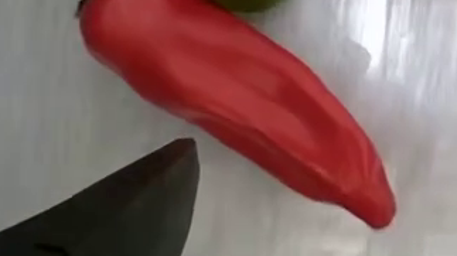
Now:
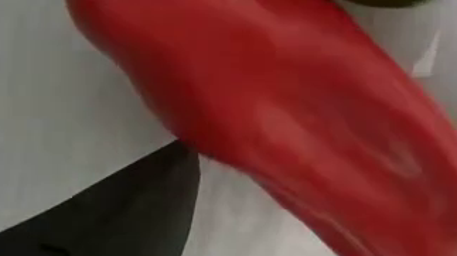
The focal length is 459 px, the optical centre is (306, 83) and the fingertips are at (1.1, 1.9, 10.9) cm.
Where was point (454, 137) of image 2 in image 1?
[313, 76]
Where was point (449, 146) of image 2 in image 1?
[310, 81]
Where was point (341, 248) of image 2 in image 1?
[266, 161]
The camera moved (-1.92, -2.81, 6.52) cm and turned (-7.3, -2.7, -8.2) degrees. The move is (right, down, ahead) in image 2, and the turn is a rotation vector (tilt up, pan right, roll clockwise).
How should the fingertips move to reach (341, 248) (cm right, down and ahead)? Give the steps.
Match in image 1: (266, 161)
Lens distortion: small
Without the rotation = (266, 161) rotated by (7.3, 2.7, 8.2) degrees = (282, 97)
Shift in y = 97 − 248 = -151 px
Pixels from centre = 97 − 83 = 14 px
Depth = (focal length × move down − pixels from centre × move ahead) / shift = (459 × (-2.81) − 14 × 6.52) / (-151) = (-1289.79 − 91.28) / (-151) = -1381.07 / (-151) = 9.1 cm
Right of the camera = (x − centre x) × depth / focal length = (341 − 306) × 9.1 / 459 = 0.7 cm
Down from the camera = (y − centre y) × depth / focal length = (248 − 83) × 9.1 / 459 = 3.3 cm
Offset = (right, down, depth) − fingertips = (0.7, 3.3, 9.1) − (1.1, 1.9, 10.9) = (-0.4, 1.4, -1.8) cm
Between the fingers? yes
